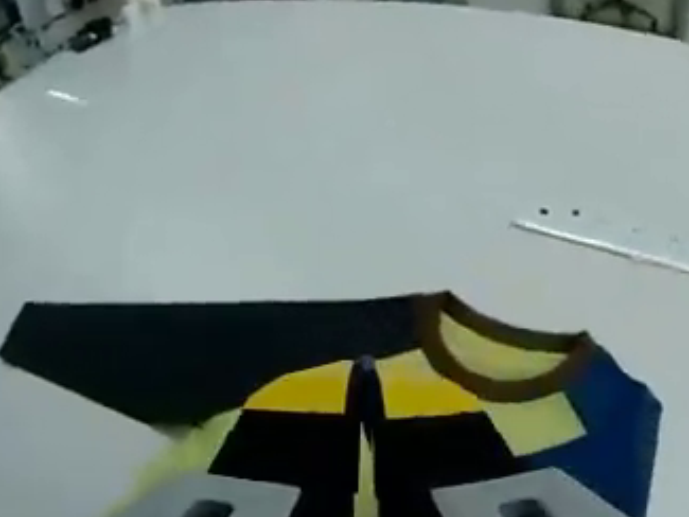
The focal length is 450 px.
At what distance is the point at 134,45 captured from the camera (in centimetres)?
106.6

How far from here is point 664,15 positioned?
2.213 m

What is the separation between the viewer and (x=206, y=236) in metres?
0.483

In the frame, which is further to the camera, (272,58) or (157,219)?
(272,58)

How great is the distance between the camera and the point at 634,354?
299 millimetres

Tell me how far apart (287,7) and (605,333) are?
1062 millimetres

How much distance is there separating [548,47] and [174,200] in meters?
0.648

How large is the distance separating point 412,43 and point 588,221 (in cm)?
50.4

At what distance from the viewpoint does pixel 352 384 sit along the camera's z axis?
0.102 meters

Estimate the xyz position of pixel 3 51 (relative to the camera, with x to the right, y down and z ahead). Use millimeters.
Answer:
(-4021, -2112, 3665)

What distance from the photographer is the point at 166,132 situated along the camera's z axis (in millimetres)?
661

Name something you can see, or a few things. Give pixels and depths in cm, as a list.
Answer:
- thin white strip [639,255]: 35.7 cm
- grey sleeve [185,350]: 38.2 cm
- table [333,128]: 58.4 cm
- collar [492,346]: 33.4 cm

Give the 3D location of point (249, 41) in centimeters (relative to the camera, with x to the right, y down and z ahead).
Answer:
(-21.6, -46.8, 88.6)

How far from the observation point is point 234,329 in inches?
15.35

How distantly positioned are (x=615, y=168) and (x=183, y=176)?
54.0 cm

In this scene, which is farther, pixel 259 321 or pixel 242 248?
pixel 242 248

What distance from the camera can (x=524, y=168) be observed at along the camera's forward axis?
0.467 m

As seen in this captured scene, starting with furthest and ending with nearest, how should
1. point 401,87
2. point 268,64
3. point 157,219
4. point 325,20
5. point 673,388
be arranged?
point 325,20
point 268,64
point 401,87
point 157,219
point 673,388
